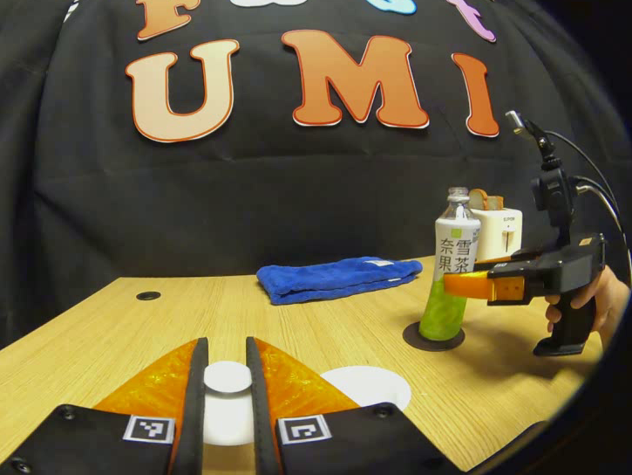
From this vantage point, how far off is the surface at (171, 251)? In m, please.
Estimated at 0.664 m.
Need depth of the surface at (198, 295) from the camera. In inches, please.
Roughly 22.7 in from the viewpoint.
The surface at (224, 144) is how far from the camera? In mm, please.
Depth: 616 mm.
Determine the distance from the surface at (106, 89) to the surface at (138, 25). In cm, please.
About 28.6 cm, straight-line.
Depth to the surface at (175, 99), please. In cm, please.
Approximately 57.2 cm.
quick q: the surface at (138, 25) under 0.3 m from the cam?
no
